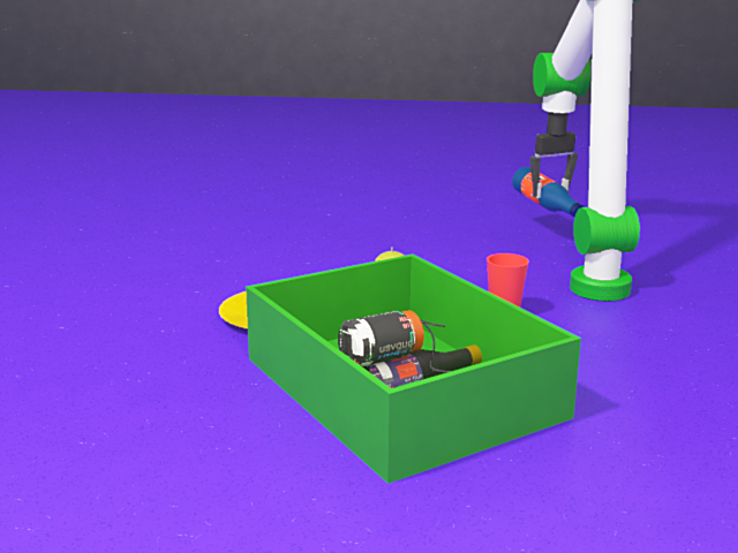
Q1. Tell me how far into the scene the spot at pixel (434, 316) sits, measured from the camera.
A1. 1.44 metres

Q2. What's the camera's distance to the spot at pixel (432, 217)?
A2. 2.11 metres

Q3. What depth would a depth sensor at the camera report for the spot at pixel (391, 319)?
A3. 1.20 metres

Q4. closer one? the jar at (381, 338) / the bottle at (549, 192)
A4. The jar

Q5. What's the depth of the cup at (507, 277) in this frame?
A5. 1.48 metres

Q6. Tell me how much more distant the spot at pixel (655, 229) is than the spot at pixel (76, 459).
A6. 0.92 metres

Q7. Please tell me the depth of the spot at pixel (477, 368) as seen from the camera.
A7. 1.07 metres

